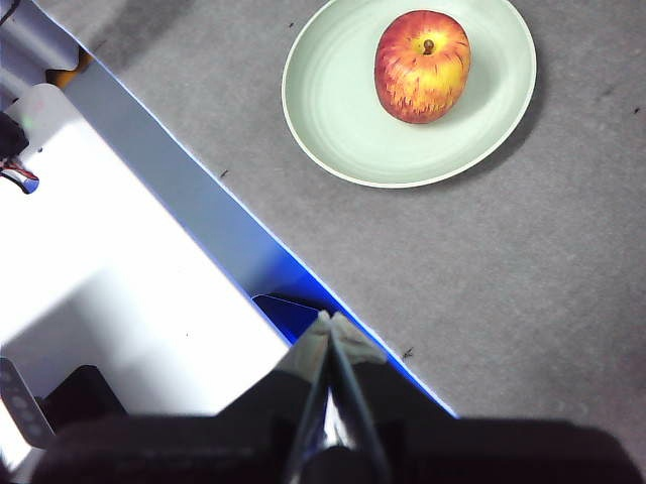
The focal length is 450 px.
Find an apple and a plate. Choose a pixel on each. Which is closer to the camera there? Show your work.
Apple: pixel (422, 61), depth ≈ 31.2 cm
Plate: pixel (339, 123), depth ≈ 38.9 cm
Depths: 31.2 < 38.9
Closer to the camera: apple
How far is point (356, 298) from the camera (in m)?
0.346
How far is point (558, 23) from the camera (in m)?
0.375
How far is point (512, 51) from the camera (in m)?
0.362
